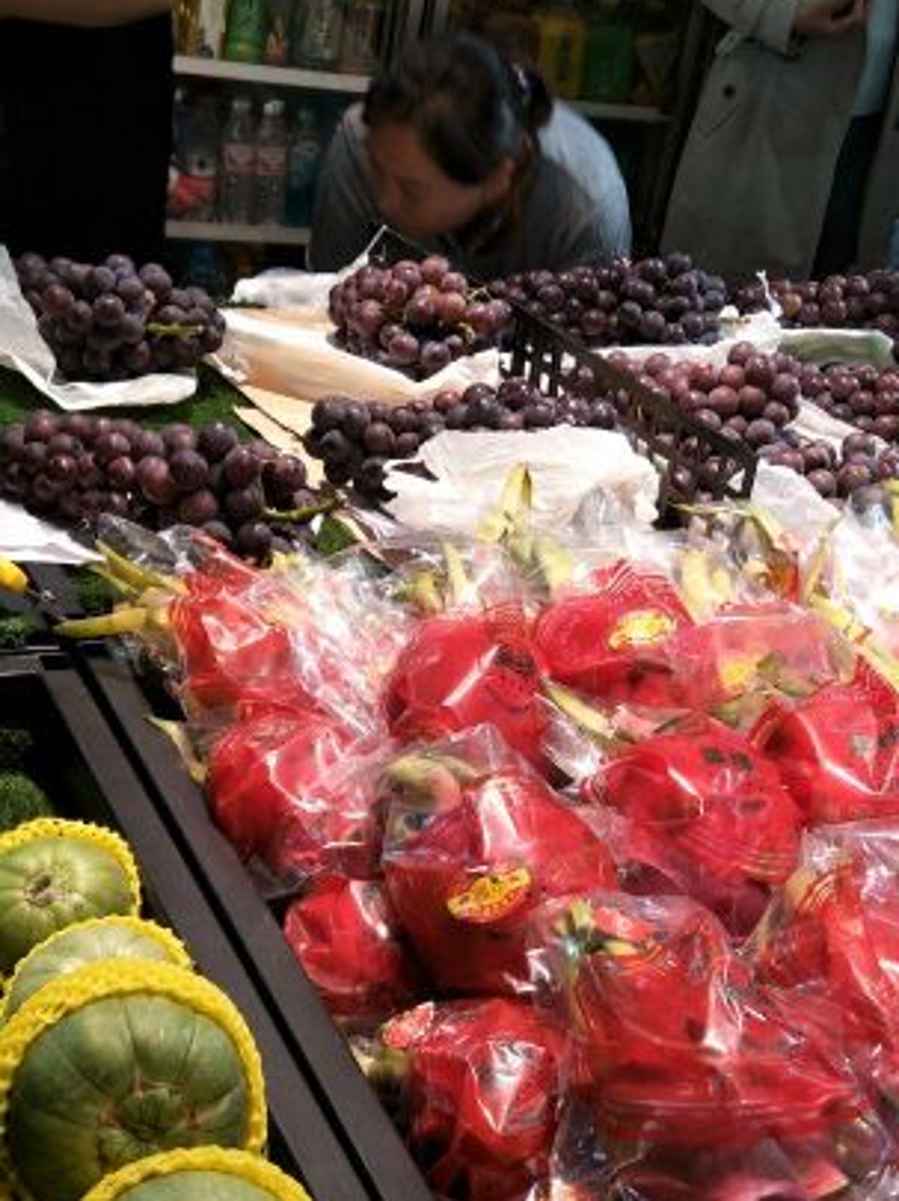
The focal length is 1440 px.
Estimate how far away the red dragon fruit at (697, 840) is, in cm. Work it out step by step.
Opposite edges: (603, 763), (764, 908)
Real size: about 10.1 cm
Size in pixels = sqrt((764 - 603)^2 + (908 - 763)^2) = 217 px
Depth = focal length * real size / size in pixels = 1440 * 10.1 / 217 = 67.0 cm
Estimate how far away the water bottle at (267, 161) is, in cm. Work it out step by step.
Opposite edges: (274, 98), (266, 225)
Real size: about 23.5 cm
Size in pixels = sqrt((274 - 266)^2 + (225 - 98)^2) = 127 px
Depth = focal length * real size / size in pixels = 1440 * 23.5 / 127 = 266.5 cm
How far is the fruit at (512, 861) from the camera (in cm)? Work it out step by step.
Opposite edges: (407, 751), (520, 993)
Real size: about 12.4 cm
Size in pixels = sqrt((520 - 407)^2 + (993 - 751)^2) = 267 px
Depth = focal length * real size / size in pixels = 1440 * 12.4 / 267 = 66.9 cm
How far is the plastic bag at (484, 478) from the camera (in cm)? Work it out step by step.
Opposite edges: (386, 488), (657, 472)
Real size: about 19.7 cm
Size in pixels = sqrt((657 - 386)^2 + (488 - 472)^2) = 271 px
Depth = focal length * real size / size in pixels = 1440 * 19.7 / 271 = 104.7 cm
